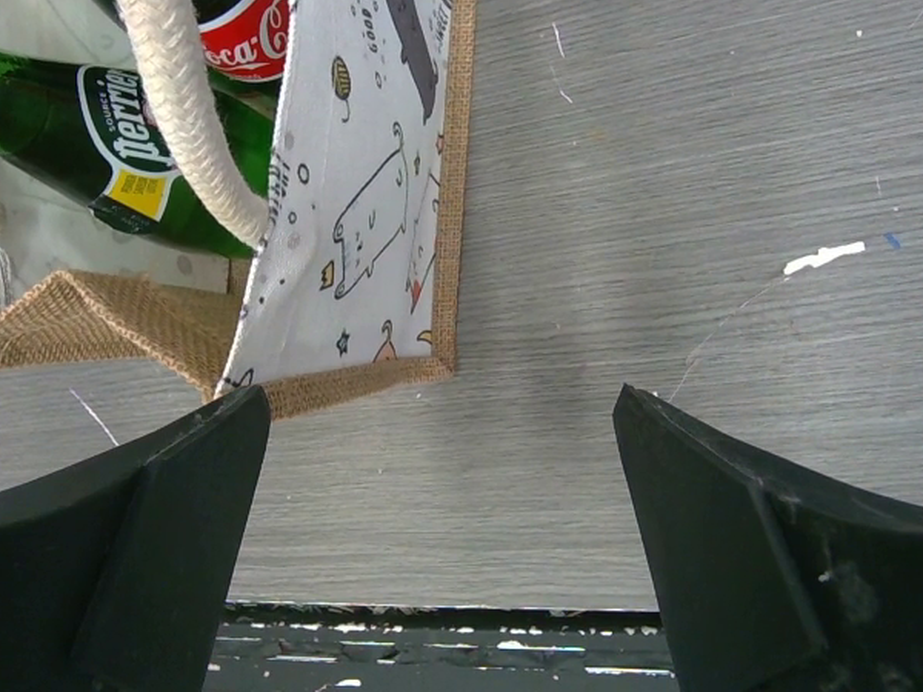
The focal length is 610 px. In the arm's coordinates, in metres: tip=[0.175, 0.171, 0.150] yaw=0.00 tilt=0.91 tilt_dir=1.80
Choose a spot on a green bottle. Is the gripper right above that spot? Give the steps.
Green bottle: at (73, 123)
Spot straight below the gripper: (533, 367)
Error right in the picture ≈ -0.124 m
Error up in the picture ≈ 0.084 m
Picture right, in the arm's axes = (cos(yaw), sin(yaw)) = (cos(0.00), sin(0.00)) = (1.000, 0.000)
Picture up, in the arm's axes = (-sin(yaw), cos(yaw)) = (0.000, 1.000)
Move = error right × picture right + error up × picture up = -0.124 × (1.000, 0.000) + 0.084 × (0.000, 1.000) = (-0.124, 0.084) m
New position = tip + move = (0.175, 0.171) + (-0.124, 0.084) = (0.051, 0.255) m
Length of the move = √((-0.124)² + 0.084²) = 0.150 m
Lined up (within 0.02 m)? 0.150 ≥ 0.02, so no
